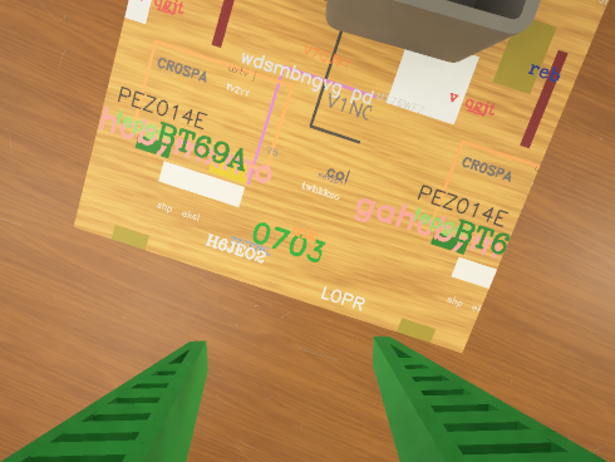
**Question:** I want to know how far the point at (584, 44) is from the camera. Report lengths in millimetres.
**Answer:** ~276 millimetres

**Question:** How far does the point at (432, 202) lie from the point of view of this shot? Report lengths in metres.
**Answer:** ~0.299 metres

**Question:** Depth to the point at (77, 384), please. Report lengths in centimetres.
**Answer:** ~33.2 centimetres

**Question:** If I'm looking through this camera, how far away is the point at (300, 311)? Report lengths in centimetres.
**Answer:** ~31.7 centimetres

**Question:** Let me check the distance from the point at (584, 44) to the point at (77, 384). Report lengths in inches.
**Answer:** ~16.0 inches

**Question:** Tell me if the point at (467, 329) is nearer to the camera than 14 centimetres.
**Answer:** no

